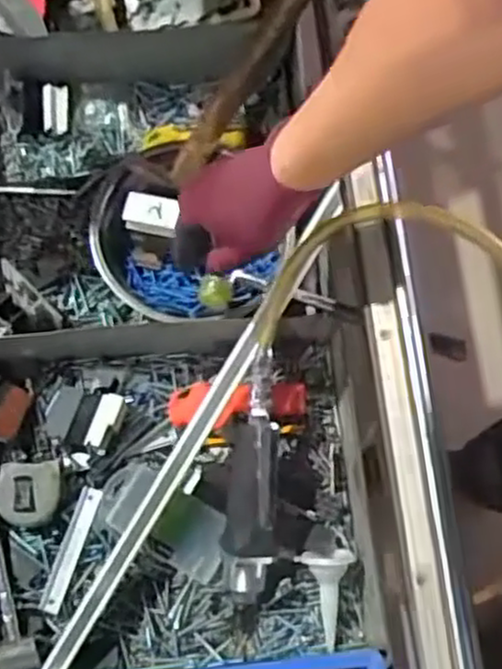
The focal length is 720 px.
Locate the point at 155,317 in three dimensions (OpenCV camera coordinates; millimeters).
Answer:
(-97, -13, 736)

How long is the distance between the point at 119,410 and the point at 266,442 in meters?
0.159

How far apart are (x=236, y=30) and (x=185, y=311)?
33.3cm

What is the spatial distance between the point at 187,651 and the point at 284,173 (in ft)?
1.495

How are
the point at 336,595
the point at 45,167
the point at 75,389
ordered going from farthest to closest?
the point at 45,167 > the point at 75,389 > the point at 336,595

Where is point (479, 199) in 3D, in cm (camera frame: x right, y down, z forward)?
(43.5, -24.5, 148.0)

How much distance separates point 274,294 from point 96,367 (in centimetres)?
21.5

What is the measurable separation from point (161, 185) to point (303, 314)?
20.5 cm

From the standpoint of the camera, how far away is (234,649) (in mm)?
679

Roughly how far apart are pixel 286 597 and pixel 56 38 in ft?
2.126

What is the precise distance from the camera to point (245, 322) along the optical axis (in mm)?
739

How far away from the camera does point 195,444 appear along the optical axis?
2.236ft

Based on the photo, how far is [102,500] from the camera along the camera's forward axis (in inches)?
28.01

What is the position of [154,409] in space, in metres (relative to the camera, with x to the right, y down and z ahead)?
(-0.103, 0.082, 0.757)

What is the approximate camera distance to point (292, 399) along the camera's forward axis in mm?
753

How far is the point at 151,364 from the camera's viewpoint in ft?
2.561

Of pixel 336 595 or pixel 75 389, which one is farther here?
pixel 75 389

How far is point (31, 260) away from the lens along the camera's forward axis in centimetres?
83.7

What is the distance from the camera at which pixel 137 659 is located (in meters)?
0.666

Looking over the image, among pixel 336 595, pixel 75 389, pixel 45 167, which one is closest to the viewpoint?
pixel 336 595

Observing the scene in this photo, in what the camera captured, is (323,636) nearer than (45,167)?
Yes

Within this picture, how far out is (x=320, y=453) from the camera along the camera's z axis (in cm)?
74.6

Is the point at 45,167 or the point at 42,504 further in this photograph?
the point at 45,167
